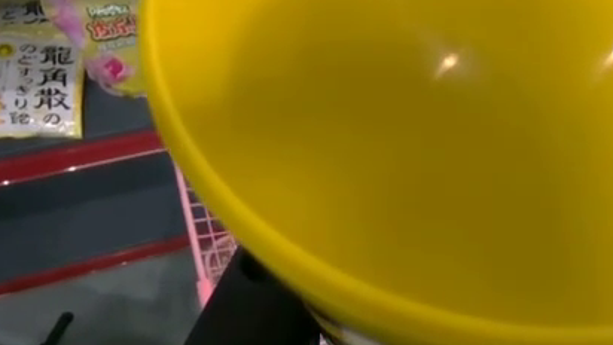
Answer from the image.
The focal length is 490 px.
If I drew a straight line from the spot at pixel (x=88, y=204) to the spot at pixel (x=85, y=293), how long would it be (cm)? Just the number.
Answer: 20.5
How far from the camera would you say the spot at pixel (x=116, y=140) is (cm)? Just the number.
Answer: 78.1
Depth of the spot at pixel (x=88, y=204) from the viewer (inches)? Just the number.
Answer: 44.5
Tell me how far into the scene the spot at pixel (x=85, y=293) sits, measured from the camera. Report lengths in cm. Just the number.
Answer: 116.8
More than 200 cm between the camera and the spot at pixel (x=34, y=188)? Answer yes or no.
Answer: No.
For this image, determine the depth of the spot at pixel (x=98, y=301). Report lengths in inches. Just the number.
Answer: 45.9
